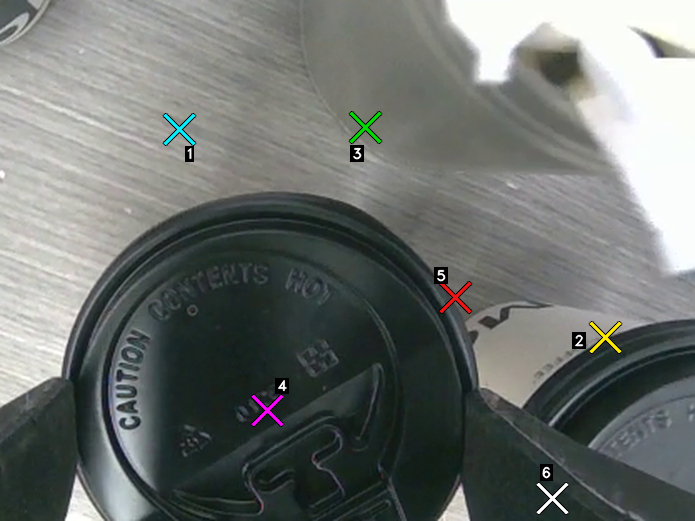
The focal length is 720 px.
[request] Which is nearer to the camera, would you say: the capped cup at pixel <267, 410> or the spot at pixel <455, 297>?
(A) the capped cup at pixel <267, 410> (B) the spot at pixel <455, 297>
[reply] A
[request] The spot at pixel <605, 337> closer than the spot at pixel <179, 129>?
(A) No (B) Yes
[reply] B
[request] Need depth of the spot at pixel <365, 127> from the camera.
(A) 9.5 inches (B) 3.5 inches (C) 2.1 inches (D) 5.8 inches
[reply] A
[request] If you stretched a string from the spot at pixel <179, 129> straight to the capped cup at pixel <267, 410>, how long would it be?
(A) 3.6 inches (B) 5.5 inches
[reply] B
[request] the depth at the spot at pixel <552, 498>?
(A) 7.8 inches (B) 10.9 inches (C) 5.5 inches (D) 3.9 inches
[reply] D
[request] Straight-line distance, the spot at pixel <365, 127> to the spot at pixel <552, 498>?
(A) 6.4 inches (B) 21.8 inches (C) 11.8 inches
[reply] A
